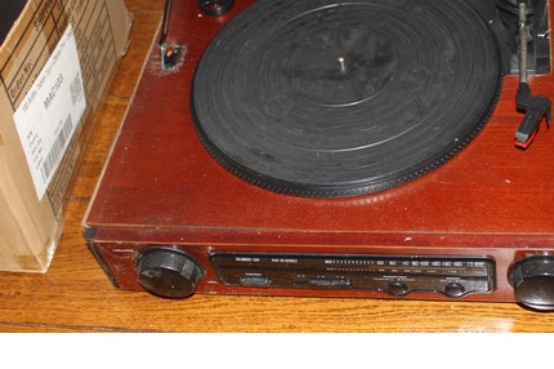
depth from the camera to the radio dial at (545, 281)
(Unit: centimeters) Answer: Maybe 86.6 centimeters.
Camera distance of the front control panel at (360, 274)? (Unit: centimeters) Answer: Somewhere near 89.8 centimeters.
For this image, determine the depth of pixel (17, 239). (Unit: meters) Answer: Around 0.970 meters.
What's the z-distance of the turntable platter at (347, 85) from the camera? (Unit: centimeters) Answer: That's 95.6 centimeters.
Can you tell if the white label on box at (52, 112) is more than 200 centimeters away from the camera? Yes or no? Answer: No.
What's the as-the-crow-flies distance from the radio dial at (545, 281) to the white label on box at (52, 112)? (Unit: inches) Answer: About 13.6 inches.
